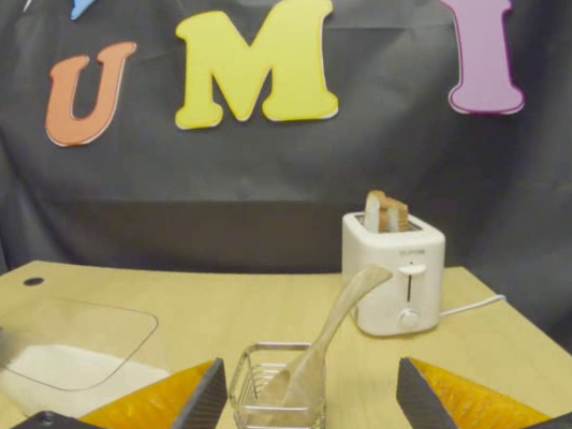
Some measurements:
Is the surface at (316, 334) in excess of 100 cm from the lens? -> no
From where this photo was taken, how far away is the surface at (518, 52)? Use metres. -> The camera is 0.492 m from the surface at (518, 52).
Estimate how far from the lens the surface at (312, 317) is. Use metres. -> Estimated at 0.530 m.
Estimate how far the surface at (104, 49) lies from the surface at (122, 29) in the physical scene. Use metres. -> Just about 0.079 m.
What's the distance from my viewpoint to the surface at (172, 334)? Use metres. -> Estimated at 0.487 m.
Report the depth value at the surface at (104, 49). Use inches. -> Estimated at 30.3 in.
